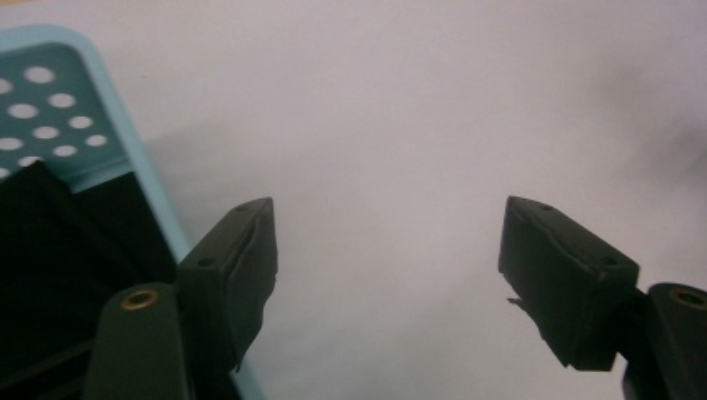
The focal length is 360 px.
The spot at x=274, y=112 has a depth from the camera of 24.7 cm.
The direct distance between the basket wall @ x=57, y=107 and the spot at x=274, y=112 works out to 11.8 cm.
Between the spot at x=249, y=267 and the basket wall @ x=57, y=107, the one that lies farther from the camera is the basket wall @ x=57, y=107.
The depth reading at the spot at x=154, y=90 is 23.4 cm.
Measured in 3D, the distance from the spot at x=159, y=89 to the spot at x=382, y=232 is 17.3 cm.
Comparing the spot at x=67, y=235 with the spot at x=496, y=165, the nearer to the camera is the spot at x=67, y=235.
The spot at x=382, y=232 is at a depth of 23.1 cm.
